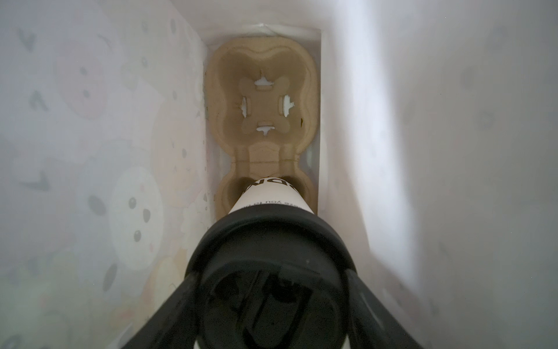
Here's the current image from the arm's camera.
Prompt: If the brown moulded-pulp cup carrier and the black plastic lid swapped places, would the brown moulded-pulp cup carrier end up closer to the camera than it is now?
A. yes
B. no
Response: A

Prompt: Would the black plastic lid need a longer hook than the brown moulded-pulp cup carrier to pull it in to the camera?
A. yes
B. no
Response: B

